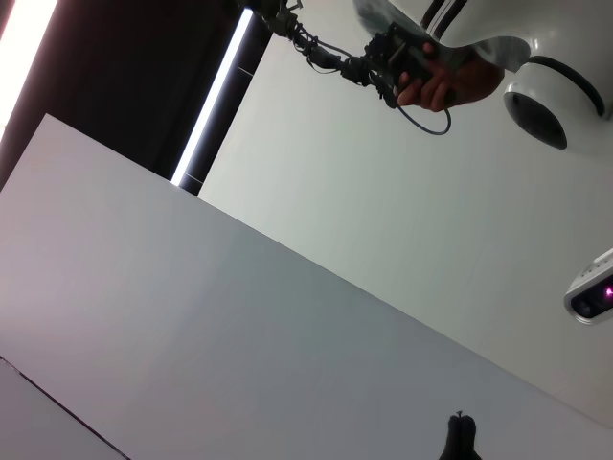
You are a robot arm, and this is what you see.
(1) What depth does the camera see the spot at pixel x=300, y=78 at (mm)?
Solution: 2193mm
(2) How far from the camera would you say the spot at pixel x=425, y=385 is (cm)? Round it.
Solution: 74cm
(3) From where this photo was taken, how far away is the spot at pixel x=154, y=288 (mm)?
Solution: 872mm
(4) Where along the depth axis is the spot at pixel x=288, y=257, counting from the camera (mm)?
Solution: 814mm
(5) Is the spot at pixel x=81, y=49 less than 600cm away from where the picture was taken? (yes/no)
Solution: yes
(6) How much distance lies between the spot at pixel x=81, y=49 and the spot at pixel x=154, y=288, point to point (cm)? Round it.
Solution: 220cm
